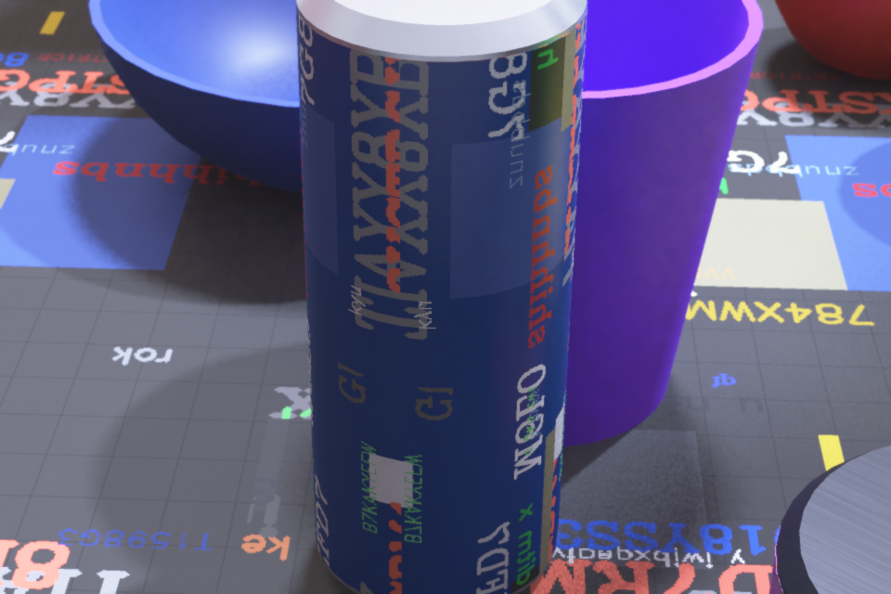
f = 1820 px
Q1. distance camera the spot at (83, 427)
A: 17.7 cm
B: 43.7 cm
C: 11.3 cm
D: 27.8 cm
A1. B

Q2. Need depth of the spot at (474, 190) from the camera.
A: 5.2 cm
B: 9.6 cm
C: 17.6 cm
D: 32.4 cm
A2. D

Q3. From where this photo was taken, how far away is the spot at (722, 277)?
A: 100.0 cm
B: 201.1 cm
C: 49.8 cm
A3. C

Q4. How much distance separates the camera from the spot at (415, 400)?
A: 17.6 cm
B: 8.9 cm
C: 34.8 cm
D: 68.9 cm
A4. C

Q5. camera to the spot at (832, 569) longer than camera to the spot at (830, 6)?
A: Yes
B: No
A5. B

